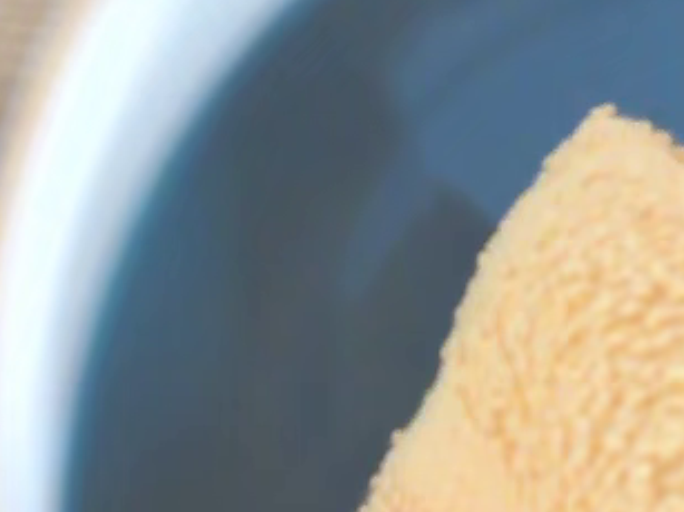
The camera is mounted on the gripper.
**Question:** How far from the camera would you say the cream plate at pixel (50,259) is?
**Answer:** The estimated depth of the cream plate at pixel (50,259) from the camera is 20.3 centimeters.

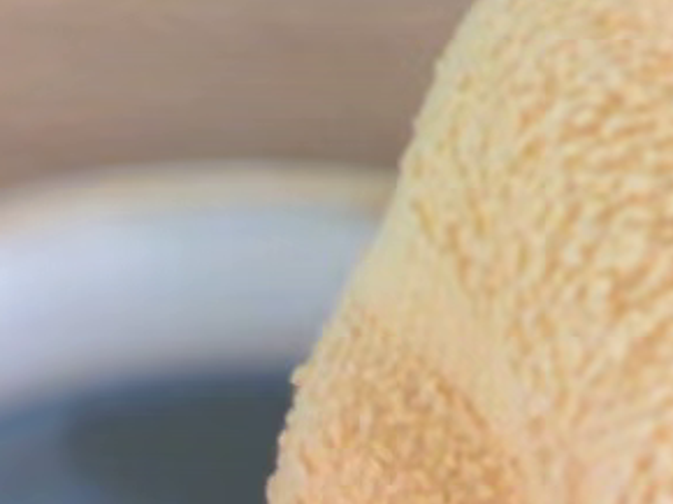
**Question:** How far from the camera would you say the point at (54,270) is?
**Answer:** The estimated depth of the point at (54,270) from the camera is 19.9 centimeters.

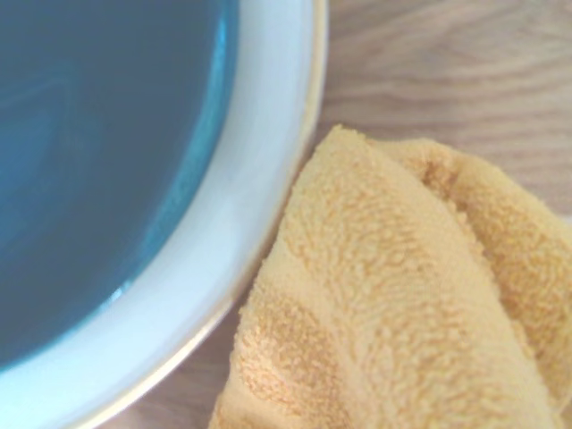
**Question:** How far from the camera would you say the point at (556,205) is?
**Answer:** The estimated depth of the point at (556,205) from the camera is 17.2 centimeters.

